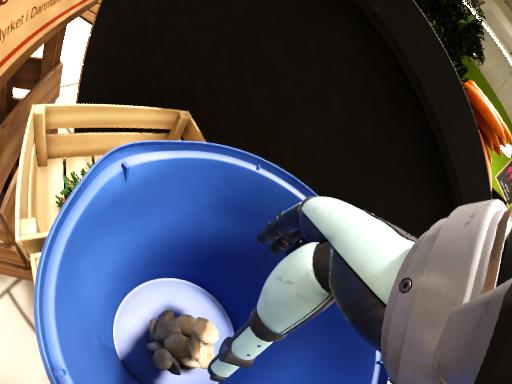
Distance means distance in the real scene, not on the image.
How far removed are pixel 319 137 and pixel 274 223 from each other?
31.7 cm

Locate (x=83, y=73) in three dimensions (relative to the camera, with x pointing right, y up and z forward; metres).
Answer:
(-0.675, 0.463, 0.615)

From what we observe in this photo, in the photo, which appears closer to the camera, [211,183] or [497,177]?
[211,183]

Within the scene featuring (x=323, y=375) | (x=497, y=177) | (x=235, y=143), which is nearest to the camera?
(x=323, y=375)

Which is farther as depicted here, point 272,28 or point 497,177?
point 497,177

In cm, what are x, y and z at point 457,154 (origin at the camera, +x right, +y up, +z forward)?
(35.9, 6.7, 28.5)

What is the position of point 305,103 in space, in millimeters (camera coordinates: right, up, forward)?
(99, 176, 420)

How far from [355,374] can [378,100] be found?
1.404ft

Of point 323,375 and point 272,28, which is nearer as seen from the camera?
point 323,375

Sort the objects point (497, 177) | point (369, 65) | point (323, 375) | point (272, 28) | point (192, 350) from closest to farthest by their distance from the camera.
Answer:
point (323, 375)
point (192, 350)
point (369, 65)
point (272, 28)
point (497, 177)

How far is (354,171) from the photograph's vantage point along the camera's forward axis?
44.3cm

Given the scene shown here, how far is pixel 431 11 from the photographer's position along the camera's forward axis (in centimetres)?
25.0

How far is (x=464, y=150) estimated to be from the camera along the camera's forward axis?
0.905 feet

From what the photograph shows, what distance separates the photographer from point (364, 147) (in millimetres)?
413

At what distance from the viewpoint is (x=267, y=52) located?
0.397 metres

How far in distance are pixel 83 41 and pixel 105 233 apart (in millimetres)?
2525

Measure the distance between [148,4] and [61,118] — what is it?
15.86 inches

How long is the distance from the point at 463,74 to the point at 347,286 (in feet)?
1.565

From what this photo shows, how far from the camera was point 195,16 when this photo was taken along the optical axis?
402mm

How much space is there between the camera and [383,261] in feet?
0.190

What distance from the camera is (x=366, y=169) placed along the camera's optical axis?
0.431m

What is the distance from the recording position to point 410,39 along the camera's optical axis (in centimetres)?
24.1

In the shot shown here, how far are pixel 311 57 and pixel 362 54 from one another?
99 millimetres
